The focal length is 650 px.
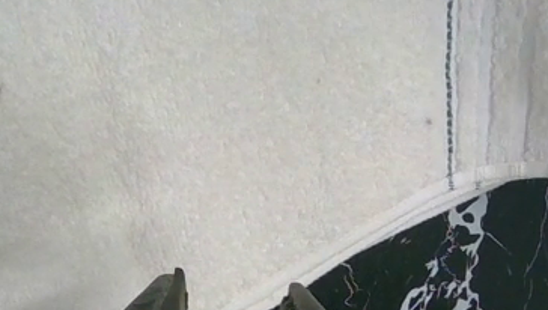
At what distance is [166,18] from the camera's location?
6.98 inches

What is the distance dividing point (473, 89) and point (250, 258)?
0.366 ft

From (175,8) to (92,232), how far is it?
65 mm

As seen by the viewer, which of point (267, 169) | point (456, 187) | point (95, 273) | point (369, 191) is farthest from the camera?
point (456, 187)

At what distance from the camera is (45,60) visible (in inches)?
6.29

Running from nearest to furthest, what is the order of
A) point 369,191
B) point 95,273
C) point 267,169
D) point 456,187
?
point 95,273 → point 267,169 → point 369,191 → point 456,187

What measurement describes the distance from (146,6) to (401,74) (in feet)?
0.334

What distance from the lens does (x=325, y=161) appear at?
0.225 metres

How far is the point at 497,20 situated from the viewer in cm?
25.2

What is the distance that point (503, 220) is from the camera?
1.063 ft

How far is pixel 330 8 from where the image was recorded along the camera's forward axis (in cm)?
21.1

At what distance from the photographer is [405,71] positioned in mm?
238

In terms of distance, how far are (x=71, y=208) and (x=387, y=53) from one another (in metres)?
0.121

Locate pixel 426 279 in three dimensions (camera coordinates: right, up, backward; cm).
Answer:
(7.0, -5.7, -29.8)

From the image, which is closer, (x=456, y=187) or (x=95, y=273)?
(x=95, y=273)

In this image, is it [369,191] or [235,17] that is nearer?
[235,17]

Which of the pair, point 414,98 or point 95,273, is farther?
point 414,98

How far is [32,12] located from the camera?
15.6cm

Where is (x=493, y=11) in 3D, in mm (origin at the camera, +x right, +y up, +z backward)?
(81, 53, -251)

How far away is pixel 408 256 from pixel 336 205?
2.73 inches

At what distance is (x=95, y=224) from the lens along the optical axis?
17.8 cm

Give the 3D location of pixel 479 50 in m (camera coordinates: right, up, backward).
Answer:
(0.077, 0.039, -0.254)
